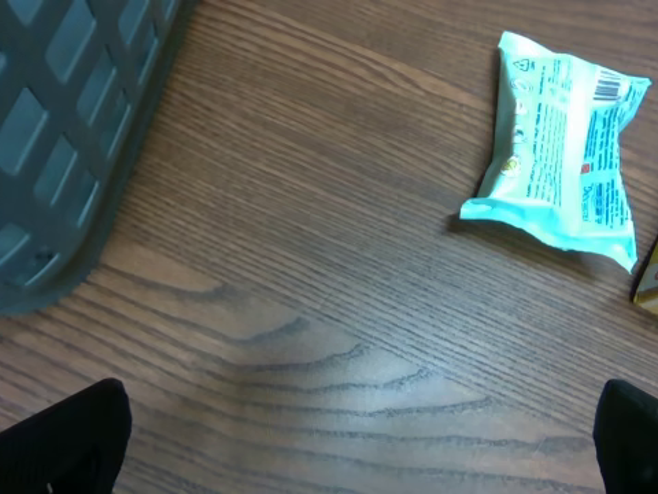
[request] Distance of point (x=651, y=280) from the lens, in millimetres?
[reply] I'd estimate 211 millimetres.
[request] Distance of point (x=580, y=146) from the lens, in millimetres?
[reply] I'd estimate 218 millimetres.
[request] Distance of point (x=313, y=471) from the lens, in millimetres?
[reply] I'd estimate 188 millimetres.
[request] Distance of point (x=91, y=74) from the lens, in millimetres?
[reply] I'd estimate 152 millimetres.
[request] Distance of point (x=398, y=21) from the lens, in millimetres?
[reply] I'd estimate 274 millimetres.
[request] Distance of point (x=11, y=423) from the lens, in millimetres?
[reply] I'd estimate 190 millimetres.
